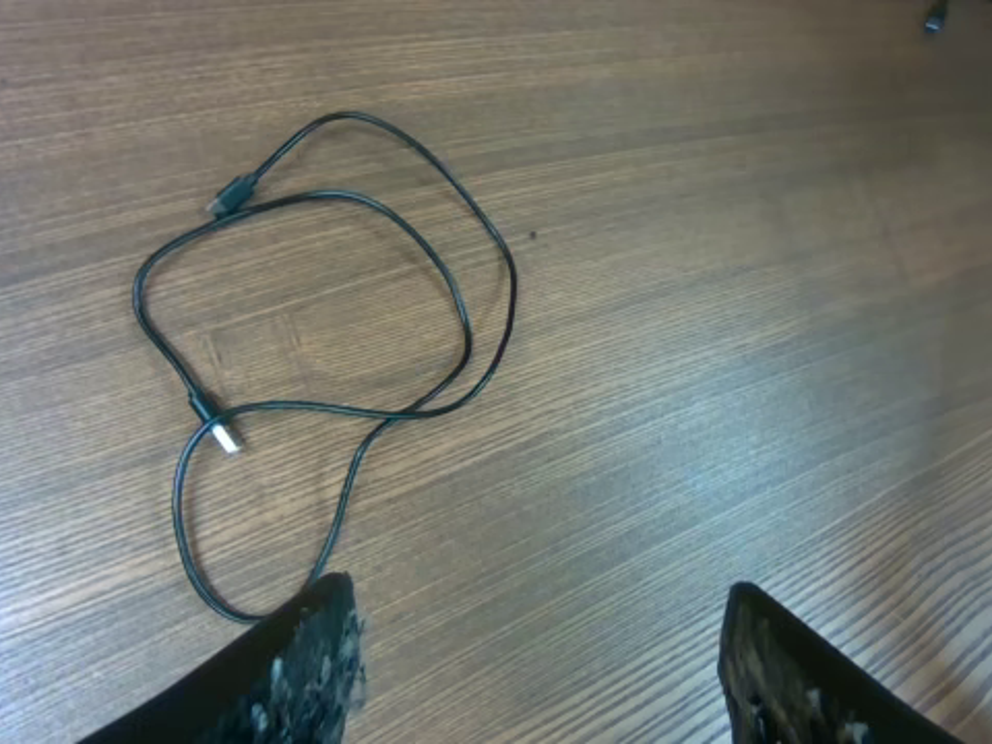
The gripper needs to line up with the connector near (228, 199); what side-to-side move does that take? Roughly 155 mm left.
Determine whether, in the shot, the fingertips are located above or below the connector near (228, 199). The fingertips appear below the connector near (228, 199) in the shot.
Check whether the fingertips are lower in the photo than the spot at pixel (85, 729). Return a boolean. False.
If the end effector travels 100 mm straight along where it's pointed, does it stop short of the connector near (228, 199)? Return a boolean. true
